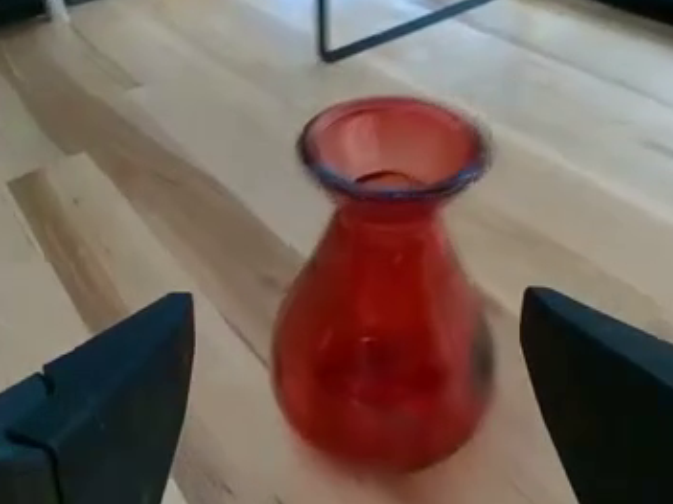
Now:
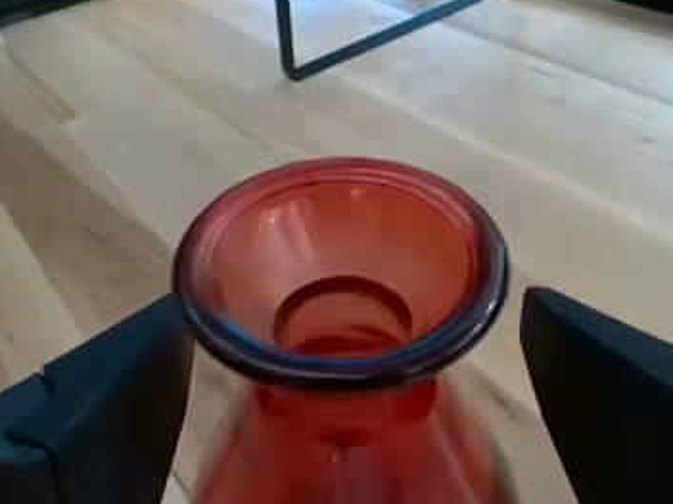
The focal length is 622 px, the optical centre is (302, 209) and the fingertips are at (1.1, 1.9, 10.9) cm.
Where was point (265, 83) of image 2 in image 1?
[301, 64]
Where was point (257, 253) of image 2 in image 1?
[342, 153]
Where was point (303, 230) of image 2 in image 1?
[369, 142]
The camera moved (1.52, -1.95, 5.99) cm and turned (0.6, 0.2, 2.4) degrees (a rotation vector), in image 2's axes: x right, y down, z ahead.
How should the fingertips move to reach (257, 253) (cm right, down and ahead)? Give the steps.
Match in image 1: (342, 153)
Lens distortion: small
Without the rotation = (342, 153) rotated by (-0.6, -0.2, -2.4) degrees = (338, 158)
Shift in y = 158 - 253 = -95 px
Pixels from centre = 158 - 209 = -51 px
Depth = (focal length * move down - pixels from centre * move ahead) / shift = (622 * (-1.95) - (-51) * 5.99) / (-95) = (-1212.9 - (-305.49)) / (-95) = -907.41 / (-95) = 9.6 cm
Right of the camera = (x - centre x) * depth / focal length = (257 - 302) * 9.6 / 622 = -0.7 cm
Down from the camera = (y - centre y) * depth / focal length = (253 - 209) * 9.6 / 622 = 0.7 cm
From the fingertips = (right, down, depth) - fingertips = (-0.7, 0.7, 9.6) - (1.1, 1.9, 10.9) = (-1.8, -1.2, -1.3) cm
Between the fingers? maybe
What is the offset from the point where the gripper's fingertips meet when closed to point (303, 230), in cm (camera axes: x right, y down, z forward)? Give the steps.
Match in image 1: (369, 142)
Lens distortion: small
Without the rotation = (369, 142) rotated by (-0.6, -0.2, -2.4) degrees = (364, 146)
Shift in y = 146 - 230 = -84 px
Pixels from centre = 146 - 209 = -63 px
Depth = (focal length * move down - pixels from centre * move ahead) / shift = (622 * (-1.95) - (-63) * 5.99) / (-84) = (-1212.9 - (-377.37)) / (-84) = -835.53 / (-84) = 9.9 cm
Right of the camera = (x - centre x) * depth / focal length = (303 - 302) * 9.9 / 622 = 0.0 cm
Down from the camera = (y - centre y) * depth / focal length = (230 - 209) * 9.9 / 622 = 0.3 cm
From the fingertips = (right, down, depth) - fingertips = (0.0, 0.3, 9.9) - (1.1, 1.9, 10.9) = (-1.1, -1.6, -1.0) cm
Between the fingers? maybe
